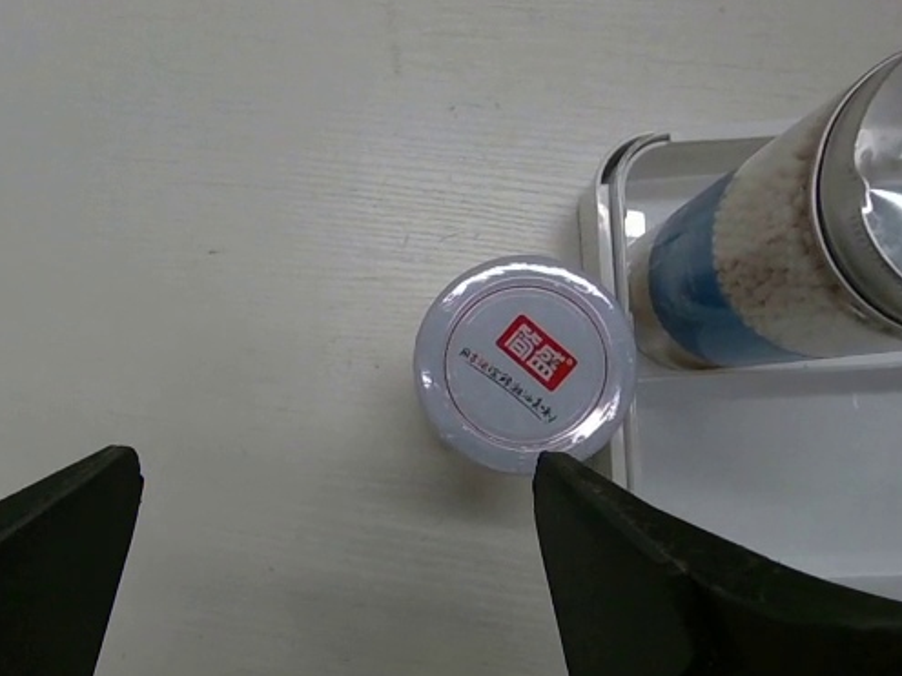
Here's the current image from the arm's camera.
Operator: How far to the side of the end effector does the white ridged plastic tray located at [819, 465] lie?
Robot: right by 181 mm
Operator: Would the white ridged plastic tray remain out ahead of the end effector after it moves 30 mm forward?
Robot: yes
